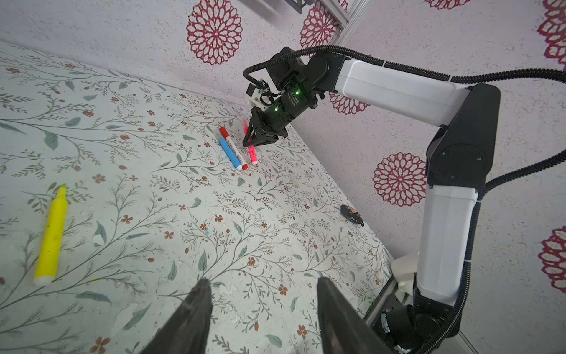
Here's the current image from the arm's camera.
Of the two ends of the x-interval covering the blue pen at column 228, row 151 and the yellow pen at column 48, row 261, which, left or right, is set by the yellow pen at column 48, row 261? left
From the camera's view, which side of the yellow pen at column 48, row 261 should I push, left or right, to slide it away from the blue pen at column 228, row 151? right
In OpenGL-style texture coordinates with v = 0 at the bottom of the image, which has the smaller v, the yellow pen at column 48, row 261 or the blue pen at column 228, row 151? the yellow pen
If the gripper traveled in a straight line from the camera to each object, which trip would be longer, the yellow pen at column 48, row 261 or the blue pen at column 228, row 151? the blue pen
